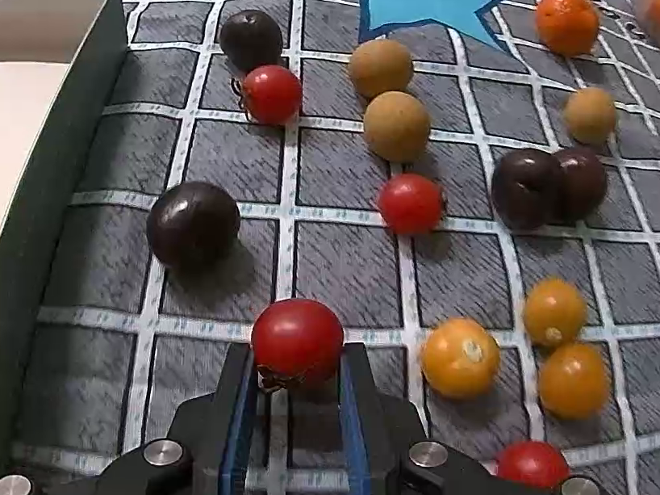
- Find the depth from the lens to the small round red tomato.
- 113 millimetres.
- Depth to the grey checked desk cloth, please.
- 172 millimetres.
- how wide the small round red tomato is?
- 22 millimetres.
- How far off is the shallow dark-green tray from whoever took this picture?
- 126 millimetres.
